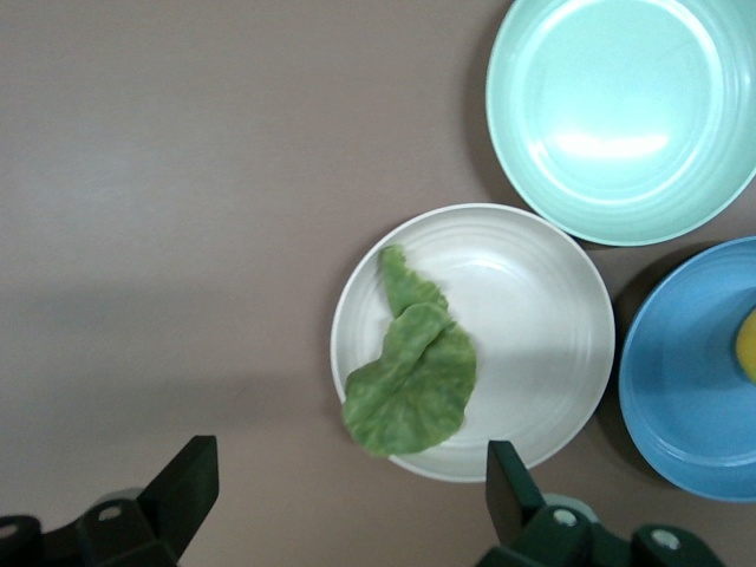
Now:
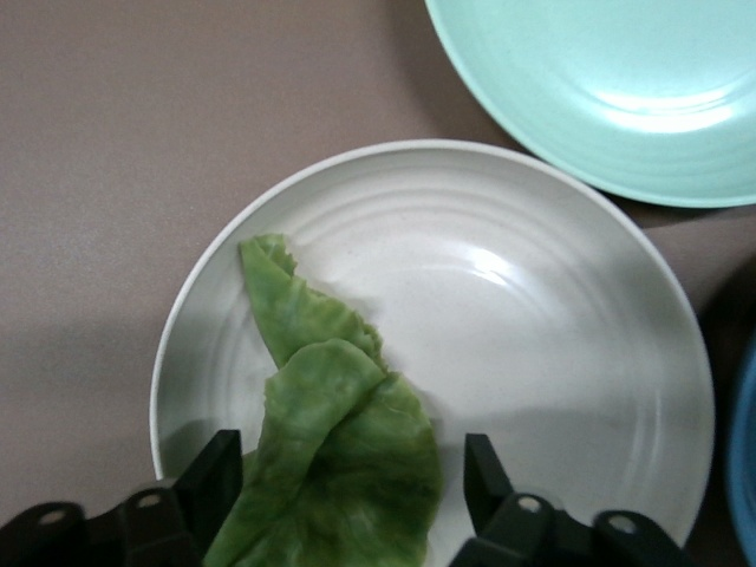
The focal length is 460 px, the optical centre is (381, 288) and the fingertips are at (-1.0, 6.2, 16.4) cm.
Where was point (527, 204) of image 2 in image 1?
[531, 236]
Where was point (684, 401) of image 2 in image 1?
[601, 341]
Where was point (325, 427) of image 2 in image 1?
[422, 347]
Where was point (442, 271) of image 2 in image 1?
[483, 267]
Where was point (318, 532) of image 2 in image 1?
[410, 403]
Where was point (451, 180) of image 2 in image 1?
[493, 221]
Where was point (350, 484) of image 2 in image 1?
[428, 379]
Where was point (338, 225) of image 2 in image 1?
[429, 240]
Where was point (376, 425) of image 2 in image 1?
[445, 348]
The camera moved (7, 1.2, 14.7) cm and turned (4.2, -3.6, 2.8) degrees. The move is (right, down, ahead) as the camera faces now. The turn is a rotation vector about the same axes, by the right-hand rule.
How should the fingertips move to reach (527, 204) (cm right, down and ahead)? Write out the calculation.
Same point in image 1: (531, 236)
Lens distortion: small
Corrected for the turn = (531, 236) rotated by (-4.2, 3.6, -2.8) degrees = (561, 261)
Disparity in y = 261 - 204 = 57 px
Pixels from centre = 261 - 288 = -27 px
Depth = (focal length * move down - pixels from centre * move ahead) / disparity = (460 * 1.2 - (-27) * 14.7) / 57 = (552 - (-396.9)) / 57 = 948.9 / 57 = 16.6 cm
Right of the camera = (x - centre x) * depth / focal length = (527 - 381) * 16.6 / 460 = 5.3 cm
Down from the camera = (y - centre y) * depth / focal length = (204 - 288) * 16.6 / 460 = -3.0 cm
From the fingertips = (right, down, depth) - fingertips = (5.3, -3.0, 16.6) - (-1.0, 6.2, 16.4) = (6.3, -9.2, 0.2) cm
Would closing now pinch that exact spot? no
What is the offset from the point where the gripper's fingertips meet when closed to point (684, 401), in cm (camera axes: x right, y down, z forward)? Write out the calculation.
Same point in image 1: (601, 341)
Lens distortion: small
Corrected for the turn = (601, 341) rotated by (-4.2, 3.6, -2.8) degrees = (644, 366)
Disparity in x = 644 - 684 = -40 px
Pixels from centre = 644 - 381 = 263 px
Depth = (focal length * move right - pixels from centre * move ahead) / disparity = (460 * 7 - 263 * 14.7) / (-40) = (3220 - 3866.1) / (-40) = -646.1 / (-40) = 16.2 cm
Right of the camera = (x - centre x) * depth / focal length = (684 - 381) * 16.2 / 460 = 10.7 cm
Down from the camera = (y - centre y) * depth / focal length = (401 - 288) * 16.2 / 460 = 4.0 cm
From the fingertips = (right, down, depth) - fingertips = (10.7, 4.0, 16.2) - (-1.0, 6.2, 16.4) = (11.7, -2.2, -0.2) cm
Would closing now pinch that exact spot? no
